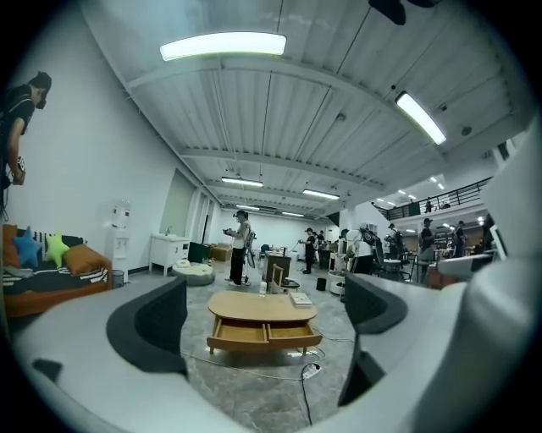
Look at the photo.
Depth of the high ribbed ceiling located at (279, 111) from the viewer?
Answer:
About 62 inches from the camera.
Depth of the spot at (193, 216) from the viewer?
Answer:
About 161 inches from the camera.
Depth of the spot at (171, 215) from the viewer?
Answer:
About 121 inches from the camera.
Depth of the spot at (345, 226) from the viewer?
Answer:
About 187 inches from the camera.
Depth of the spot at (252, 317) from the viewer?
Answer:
About 32 inches from the camera.
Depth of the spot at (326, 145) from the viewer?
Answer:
About 84 inches from the camera.
